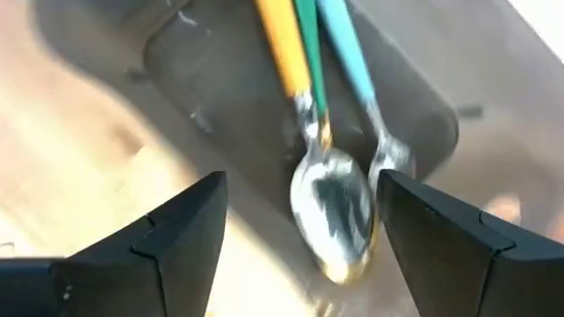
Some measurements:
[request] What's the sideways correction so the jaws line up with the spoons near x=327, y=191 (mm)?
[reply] right: 15 millimeters
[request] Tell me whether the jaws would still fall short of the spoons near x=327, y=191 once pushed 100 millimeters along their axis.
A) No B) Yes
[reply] A
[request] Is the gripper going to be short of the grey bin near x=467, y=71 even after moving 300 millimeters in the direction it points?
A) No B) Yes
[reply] A
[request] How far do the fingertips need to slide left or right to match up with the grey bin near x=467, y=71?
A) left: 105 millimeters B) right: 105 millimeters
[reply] B
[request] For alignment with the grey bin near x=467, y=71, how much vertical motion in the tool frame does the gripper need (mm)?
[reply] up: 17 millimeters
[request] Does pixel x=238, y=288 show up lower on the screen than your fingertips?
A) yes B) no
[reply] A
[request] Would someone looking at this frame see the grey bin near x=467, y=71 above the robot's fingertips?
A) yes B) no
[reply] A
